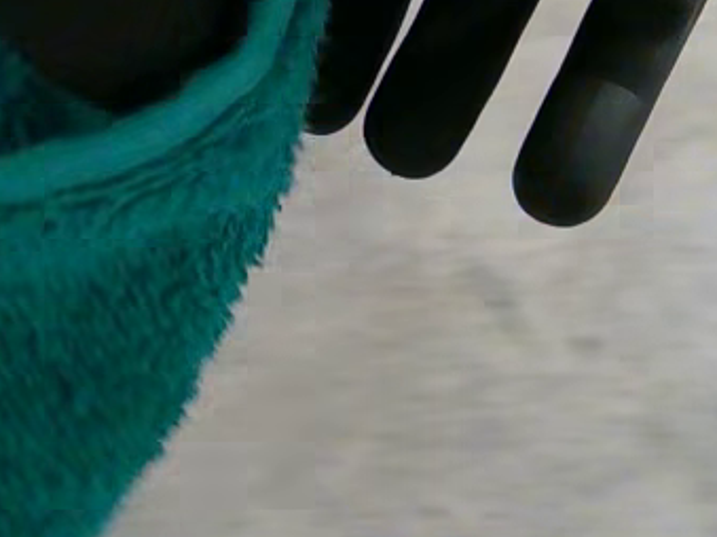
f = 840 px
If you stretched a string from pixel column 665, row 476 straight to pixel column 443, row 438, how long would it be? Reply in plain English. Measured point to point, pixel column 665, row 476 and pixel column 443, row 438 are 148 mm apart.
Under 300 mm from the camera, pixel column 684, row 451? Nope.
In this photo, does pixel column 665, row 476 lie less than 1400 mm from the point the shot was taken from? Yep.
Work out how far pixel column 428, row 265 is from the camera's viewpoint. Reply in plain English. The camera is separated from pixel column 428, row 265 by 588 mm.
